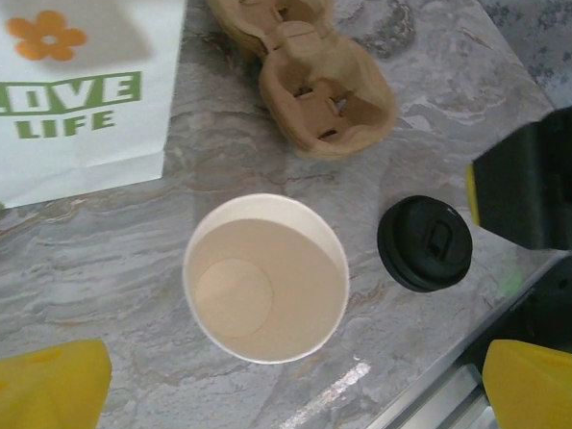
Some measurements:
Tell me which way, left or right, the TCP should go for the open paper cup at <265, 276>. Left.
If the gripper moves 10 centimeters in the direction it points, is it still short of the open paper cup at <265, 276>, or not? Yep.
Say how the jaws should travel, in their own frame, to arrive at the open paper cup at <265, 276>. 2.4 centimeters left / 10.0 centimeters down / 18.5 centimeters forward.
